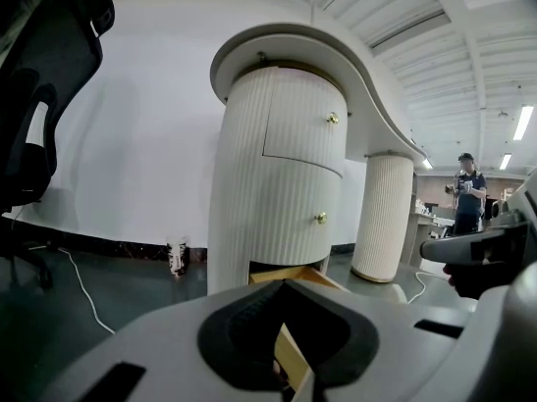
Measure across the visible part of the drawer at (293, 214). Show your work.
Physical size ~ 21.5 cm
Opposite edges: (287, 264), (300, 162)
Size in pixels = sqrt((300 - 287)**2 + (264 - 162)**2) = 103 px
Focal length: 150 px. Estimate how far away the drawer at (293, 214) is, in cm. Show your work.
Depth = focal length * physical size / size in pixels = 150 * 21.5 / 103 = 31.3 cm
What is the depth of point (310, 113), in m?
0.277
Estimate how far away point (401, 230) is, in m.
0.664
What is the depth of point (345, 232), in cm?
113.6
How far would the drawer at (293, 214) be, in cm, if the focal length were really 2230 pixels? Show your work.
Depth = focal length * physical size / size in pixels = 2230 * 21.5 / 103 = 465.5 cm
